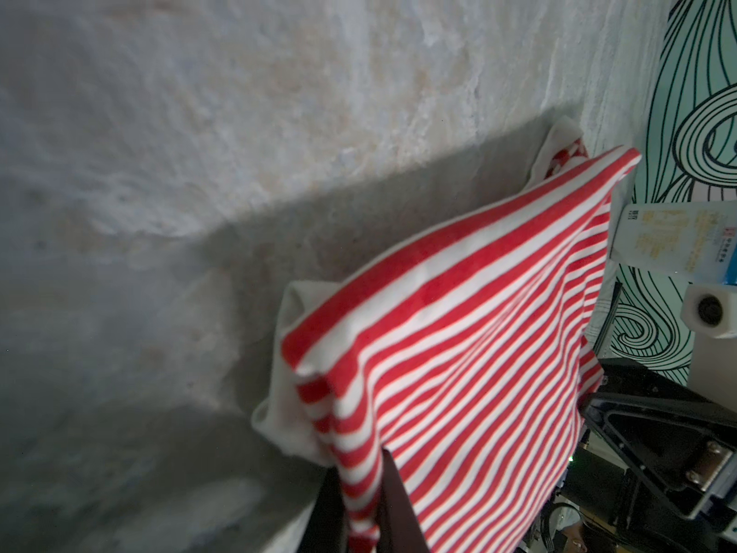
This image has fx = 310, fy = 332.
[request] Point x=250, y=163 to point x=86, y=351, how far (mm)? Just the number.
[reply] 42
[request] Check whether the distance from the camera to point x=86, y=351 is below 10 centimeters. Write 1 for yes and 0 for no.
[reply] 1
